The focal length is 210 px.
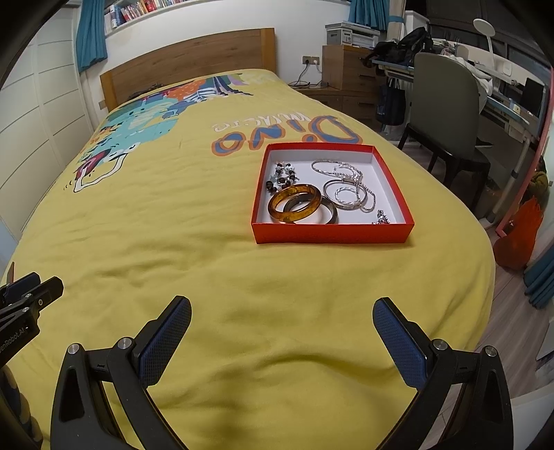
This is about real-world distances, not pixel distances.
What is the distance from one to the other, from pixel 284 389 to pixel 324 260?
0.478 ft

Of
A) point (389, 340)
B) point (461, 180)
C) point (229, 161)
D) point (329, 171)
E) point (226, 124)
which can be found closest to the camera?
point (389, 340)

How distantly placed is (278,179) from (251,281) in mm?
195

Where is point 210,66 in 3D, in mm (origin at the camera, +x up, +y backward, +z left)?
(1407, -1275, 593)

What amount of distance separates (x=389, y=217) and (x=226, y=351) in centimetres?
27.4

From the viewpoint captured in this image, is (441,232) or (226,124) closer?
(441,232)

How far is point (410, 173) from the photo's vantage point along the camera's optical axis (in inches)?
14.43

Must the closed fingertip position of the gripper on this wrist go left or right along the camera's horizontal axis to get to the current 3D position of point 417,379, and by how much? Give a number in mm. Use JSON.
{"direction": "right", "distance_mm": 49}

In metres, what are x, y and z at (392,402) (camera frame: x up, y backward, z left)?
(-0.148, -0.129, -0.098)

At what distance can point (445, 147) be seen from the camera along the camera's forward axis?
0.699 m

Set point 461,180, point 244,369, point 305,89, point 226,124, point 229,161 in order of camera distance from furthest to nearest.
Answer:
point 305,89, point 461,180, point 226,124, point 229,161, point 244,369

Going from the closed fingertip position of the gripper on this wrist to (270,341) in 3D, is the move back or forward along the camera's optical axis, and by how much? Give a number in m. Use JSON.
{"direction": "forward", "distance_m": 0.046}

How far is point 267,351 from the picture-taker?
0.541 feet

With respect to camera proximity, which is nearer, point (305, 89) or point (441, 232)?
point (441, 232)

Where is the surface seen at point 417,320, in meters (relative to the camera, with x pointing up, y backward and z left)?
(-0.090, -0.182, -0.145)

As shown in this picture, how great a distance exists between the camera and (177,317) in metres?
0.088

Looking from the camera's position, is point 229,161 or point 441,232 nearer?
point 441,232

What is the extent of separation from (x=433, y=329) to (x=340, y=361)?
0.116 m

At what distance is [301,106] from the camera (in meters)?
0.670

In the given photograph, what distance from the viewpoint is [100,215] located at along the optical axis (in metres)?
0.324

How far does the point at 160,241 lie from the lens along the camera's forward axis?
27.0 centimetres

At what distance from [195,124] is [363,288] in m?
0.695

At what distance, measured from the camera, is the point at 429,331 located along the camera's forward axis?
171 millimetres

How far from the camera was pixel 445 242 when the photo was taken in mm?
248

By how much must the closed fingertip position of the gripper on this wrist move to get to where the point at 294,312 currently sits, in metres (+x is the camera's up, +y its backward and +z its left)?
(-0.037, -0.070, -0.011)

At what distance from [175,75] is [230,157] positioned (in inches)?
64.26

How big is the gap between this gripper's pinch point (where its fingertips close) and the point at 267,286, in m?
0.092
